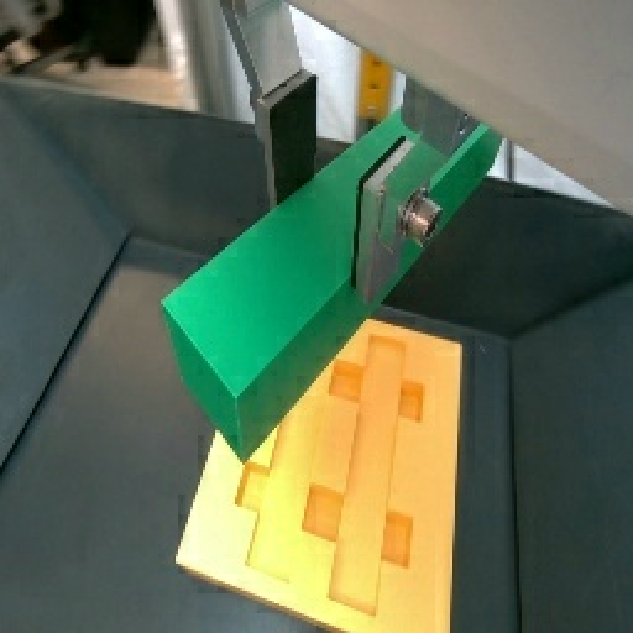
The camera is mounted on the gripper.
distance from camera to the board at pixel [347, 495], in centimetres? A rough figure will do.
Its depth is about 36 centimetres.
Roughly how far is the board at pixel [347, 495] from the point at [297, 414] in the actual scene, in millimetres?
About 77 millimetres, straight-line.
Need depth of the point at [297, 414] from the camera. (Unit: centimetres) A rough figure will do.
Estimated at 39 centimetres.
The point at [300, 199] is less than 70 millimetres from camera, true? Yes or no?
No
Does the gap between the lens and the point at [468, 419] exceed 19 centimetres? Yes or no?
Yes
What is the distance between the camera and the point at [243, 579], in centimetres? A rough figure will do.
32 centimetres, roughly.
